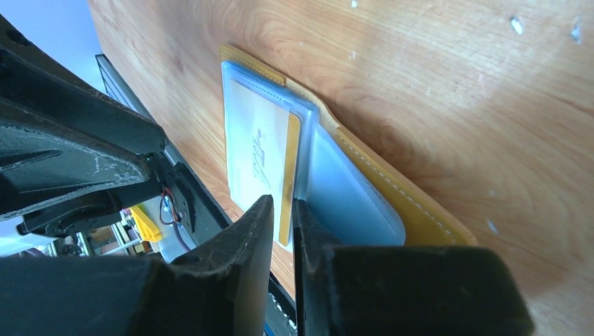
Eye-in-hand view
So is the VIP card at (256, 150) left of the fingers, or right of them?
left
Looking down the gripper's axis, how far ahead of the tips is the VIP card at (256, 150)?
around 0.032 metres
